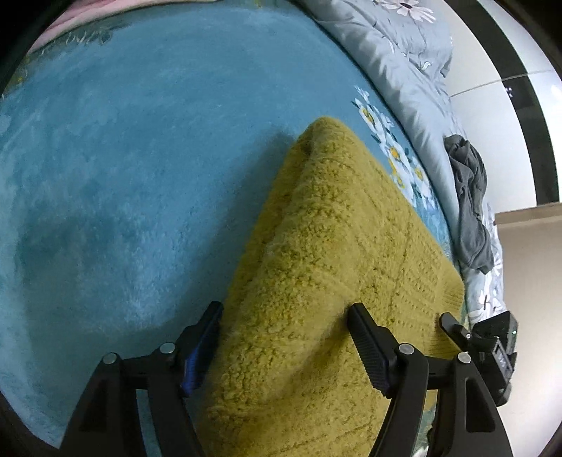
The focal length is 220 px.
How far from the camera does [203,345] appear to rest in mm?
74

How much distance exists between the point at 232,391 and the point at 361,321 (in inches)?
2.55

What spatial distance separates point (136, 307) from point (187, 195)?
2.62 inches

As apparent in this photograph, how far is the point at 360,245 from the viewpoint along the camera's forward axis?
11.4cm

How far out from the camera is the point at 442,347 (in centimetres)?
17.3

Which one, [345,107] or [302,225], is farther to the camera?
[345,107]

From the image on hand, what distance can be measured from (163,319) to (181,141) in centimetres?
10.4

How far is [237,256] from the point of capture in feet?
0.402

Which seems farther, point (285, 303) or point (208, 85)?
point (208, 85)

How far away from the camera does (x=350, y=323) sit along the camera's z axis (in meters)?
0.101

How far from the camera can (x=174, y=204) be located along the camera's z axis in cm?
10.7

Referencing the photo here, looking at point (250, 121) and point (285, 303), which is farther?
point (250, 121)

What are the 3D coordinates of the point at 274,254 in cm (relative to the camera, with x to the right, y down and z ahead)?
(-0.4, 0.4, 9.4)

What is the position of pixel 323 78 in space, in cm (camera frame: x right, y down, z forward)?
(4.8, -20.0, 20.0)

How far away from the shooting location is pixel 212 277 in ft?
0.372

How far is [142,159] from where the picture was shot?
99 mm

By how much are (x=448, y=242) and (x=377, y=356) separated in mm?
380
